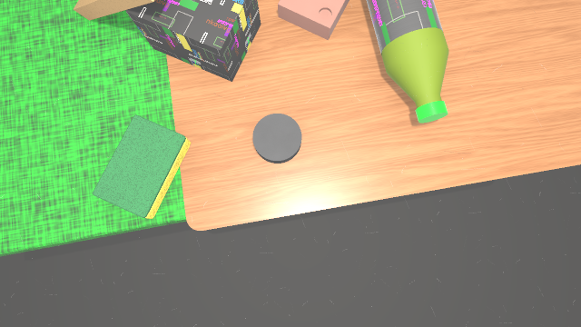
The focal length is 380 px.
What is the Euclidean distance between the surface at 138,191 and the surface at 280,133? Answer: 0.159 m.
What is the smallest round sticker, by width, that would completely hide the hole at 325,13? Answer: 0.015 m.
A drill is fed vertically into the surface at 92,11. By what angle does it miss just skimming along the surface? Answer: 0 degrees.
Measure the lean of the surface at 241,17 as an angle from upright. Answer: 2 degrees.
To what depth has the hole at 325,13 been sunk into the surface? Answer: 0.004 m.
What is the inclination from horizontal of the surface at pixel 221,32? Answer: 0 degrees.
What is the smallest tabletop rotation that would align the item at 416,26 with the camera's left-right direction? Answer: 78 degrees.
